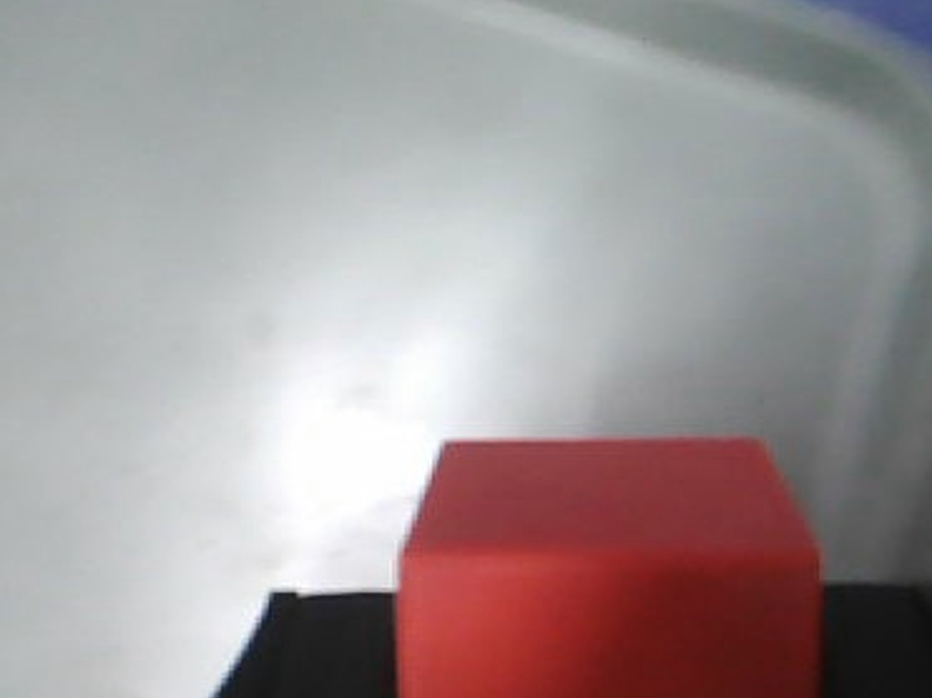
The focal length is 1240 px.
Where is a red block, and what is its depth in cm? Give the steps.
Pixel: (611, 598)
Edge pixels: (400, 686), (817, 686)
Apparent size = 817 − 400 = 417 px
Real size ≈ 3.4 cm
Distance from the camera = focal length × real size ÷ apparent size = 1240 × 3.4 ÷ 417 = 10.1 cm
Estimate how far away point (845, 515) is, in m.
0.223
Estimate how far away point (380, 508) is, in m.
0.224
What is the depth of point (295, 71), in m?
0.227
